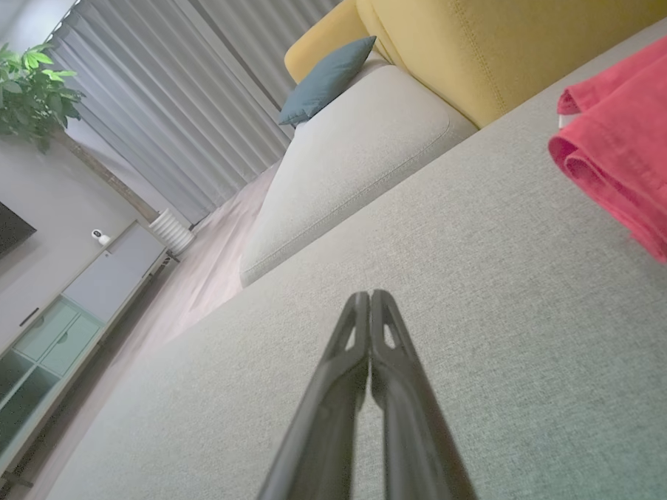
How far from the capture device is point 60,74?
313.7 centimetres

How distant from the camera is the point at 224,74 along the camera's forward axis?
358.8 cm

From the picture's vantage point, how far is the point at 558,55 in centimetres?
47.5

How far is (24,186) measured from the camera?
2905 mm

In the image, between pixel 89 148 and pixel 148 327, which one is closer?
pixel 148 327

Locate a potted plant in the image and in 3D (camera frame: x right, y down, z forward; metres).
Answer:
(21, 93), at (-2.302, -1.157, 2.872)

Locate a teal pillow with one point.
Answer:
[329,79]

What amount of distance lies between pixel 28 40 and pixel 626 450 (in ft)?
16.021

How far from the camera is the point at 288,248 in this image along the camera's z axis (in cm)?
71.6

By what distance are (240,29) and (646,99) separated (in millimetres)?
3886

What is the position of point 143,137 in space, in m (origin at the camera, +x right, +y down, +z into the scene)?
(-1.922, -1.145, 3.934)

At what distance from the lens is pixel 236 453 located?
27.6 cm

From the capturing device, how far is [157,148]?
3.990 meters

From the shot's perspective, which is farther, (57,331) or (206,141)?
(206,141)

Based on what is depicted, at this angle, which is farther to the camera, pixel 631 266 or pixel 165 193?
pixel 165 193

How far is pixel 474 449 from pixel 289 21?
3.853 meters

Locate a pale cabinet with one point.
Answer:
(40, 334)

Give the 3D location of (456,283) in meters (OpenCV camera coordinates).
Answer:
(0.085, 0.023, 0.245)

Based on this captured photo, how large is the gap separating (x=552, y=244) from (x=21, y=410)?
8.393 ft

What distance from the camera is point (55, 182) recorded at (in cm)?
314.5
